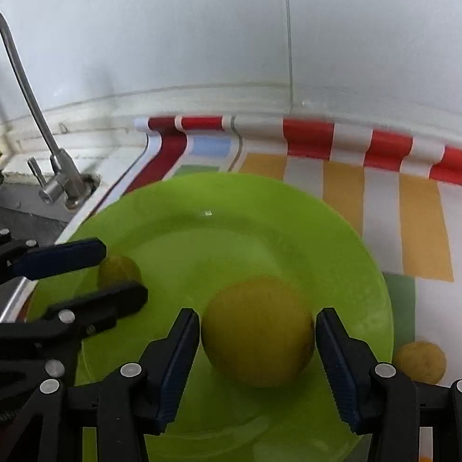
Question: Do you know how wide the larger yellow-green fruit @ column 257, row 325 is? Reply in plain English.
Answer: 4.3 centimeters, roughly.

